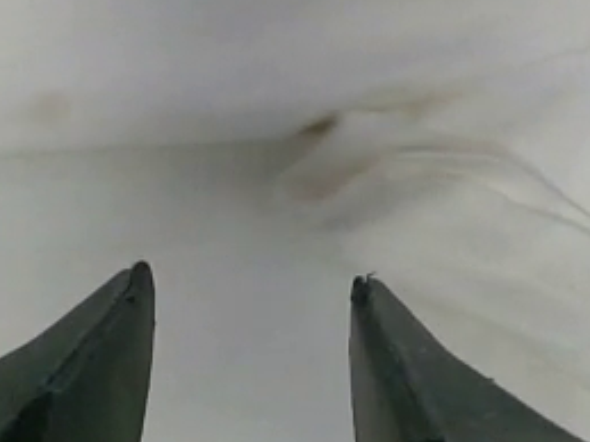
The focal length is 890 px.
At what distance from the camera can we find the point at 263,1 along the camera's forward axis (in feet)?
0.723

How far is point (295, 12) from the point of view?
224 mm

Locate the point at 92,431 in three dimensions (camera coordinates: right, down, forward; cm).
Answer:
(-2.3, 2.4, 10.4)

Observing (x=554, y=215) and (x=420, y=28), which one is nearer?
(x=420, y=28)

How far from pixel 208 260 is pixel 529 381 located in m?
0.118

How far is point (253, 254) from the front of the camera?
23.7 centimetres

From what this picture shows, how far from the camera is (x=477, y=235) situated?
0.264m

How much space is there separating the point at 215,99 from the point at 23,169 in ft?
0.162

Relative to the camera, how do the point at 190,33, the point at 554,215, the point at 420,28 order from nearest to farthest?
the point at 190,33 → the point at 420,28 → the point at 554,215

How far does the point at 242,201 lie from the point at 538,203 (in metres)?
0.095

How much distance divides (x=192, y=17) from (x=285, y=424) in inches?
4.58

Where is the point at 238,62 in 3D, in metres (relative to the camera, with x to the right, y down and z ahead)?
(-0.014, -0.040, 0.222)

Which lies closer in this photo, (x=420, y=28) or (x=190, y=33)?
(x=190, y=33)

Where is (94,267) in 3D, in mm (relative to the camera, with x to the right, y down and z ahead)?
(-50, 11, 221)

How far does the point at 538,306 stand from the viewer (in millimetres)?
280

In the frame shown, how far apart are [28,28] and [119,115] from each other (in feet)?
0.096

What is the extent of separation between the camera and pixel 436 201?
255 millimetres

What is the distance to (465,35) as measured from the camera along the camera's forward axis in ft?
0.806

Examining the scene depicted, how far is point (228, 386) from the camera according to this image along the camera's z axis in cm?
24.5

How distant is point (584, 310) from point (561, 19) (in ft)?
0.308

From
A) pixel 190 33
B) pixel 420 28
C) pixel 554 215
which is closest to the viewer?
pixel 190 33

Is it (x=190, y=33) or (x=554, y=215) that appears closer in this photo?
(x=190, y=33)

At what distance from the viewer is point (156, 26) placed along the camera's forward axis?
21.2 cm
